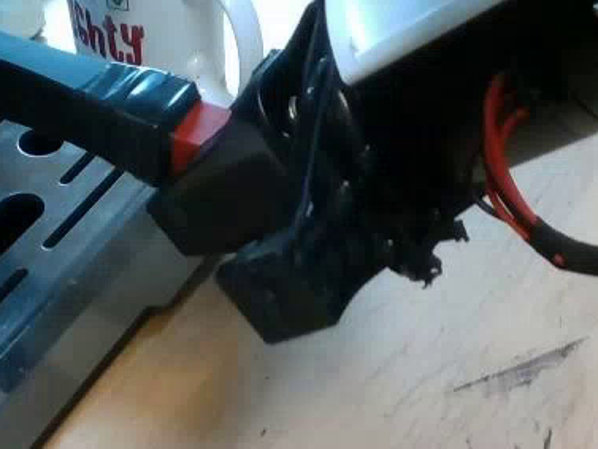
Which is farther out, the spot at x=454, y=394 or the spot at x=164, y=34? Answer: The spot at x=164, y=34.
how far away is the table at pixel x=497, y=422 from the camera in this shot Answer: 39.7 cm.
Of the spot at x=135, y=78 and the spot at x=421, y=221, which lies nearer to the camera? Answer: The spot at x=421, y=221.
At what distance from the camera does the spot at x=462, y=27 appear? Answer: 20.6 cm.
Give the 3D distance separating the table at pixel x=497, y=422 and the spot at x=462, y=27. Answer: 23.3 cm.
